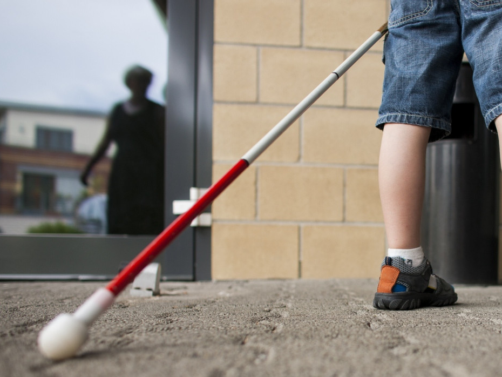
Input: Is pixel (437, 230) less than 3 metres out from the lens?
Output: Yep.
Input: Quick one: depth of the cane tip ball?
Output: About 0.563 metres.
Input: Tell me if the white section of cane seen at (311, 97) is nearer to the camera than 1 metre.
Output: Yep.
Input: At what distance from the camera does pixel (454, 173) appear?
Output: I'd estimate 1.191 metres.
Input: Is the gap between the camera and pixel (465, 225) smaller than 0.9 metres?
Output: Nope.
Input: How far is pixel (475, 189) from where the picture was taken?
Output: 1.187 metres or so.
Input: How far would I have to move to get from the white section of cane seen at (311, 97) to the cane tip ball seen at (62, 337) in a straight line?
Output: Estimated: 0.479 metres.
